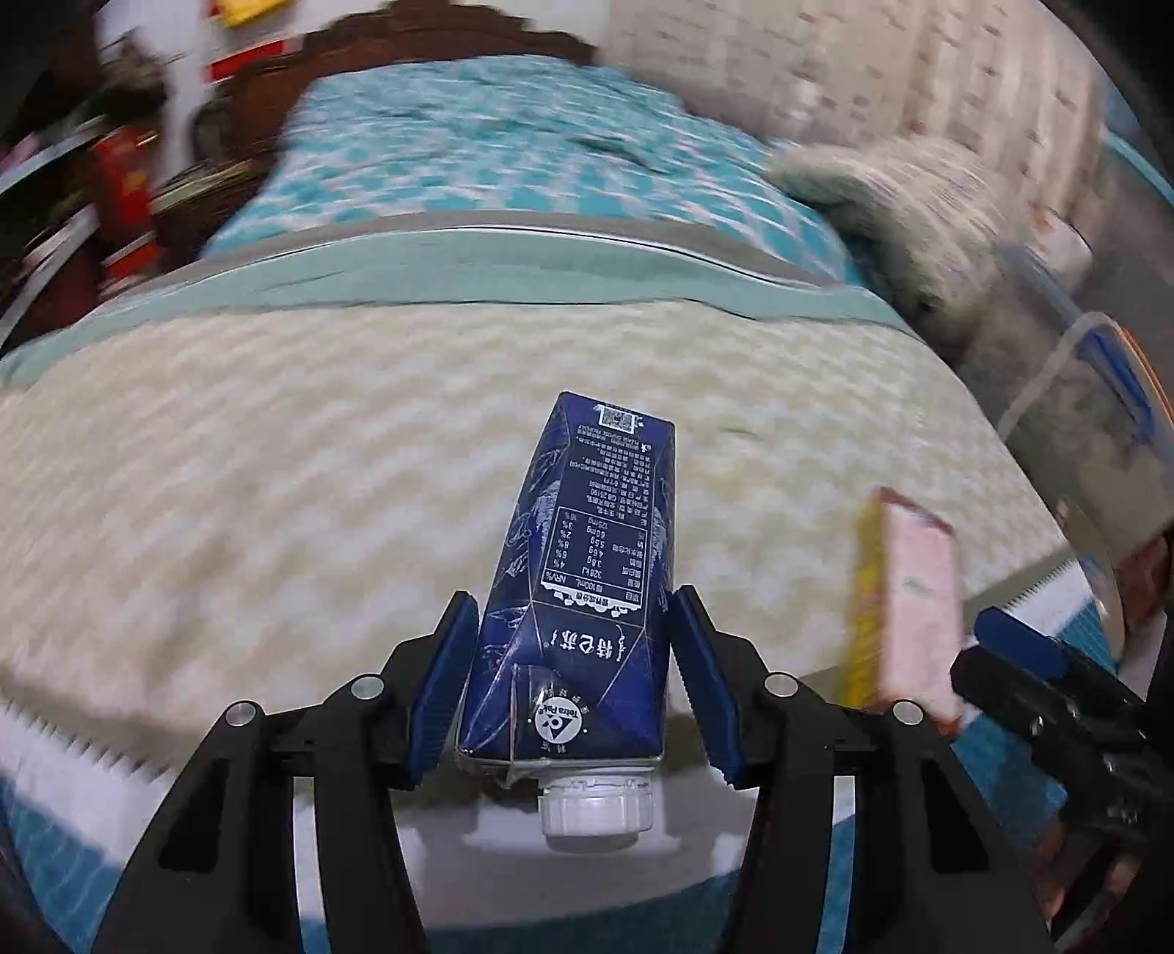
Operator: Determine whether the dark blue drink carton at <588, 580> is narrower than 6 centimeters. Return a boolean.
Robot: true
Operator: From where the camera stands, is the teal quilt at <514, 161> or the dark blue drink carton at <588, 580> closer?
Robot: Going with the dark blue drink carton.
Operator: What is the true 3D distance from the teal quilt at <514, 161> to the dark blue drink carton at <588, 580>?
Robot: About 0.777 meters, straight-line.
